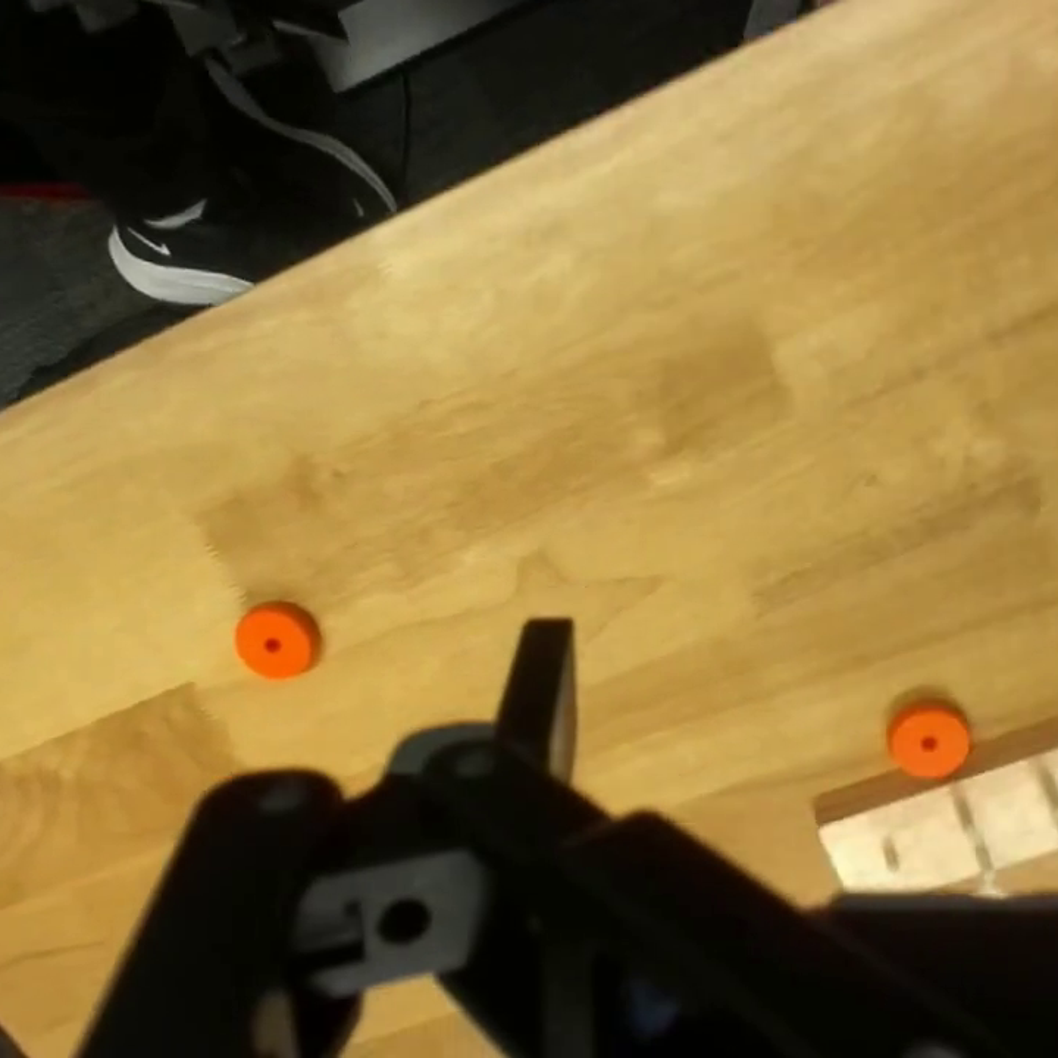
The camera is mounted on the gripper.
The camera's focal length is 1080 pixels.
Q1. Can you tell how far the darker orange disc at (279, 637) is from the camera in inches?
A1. Around 19.6 in.

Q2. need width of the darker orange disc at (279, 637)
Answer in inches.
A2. Around 1.5 in.

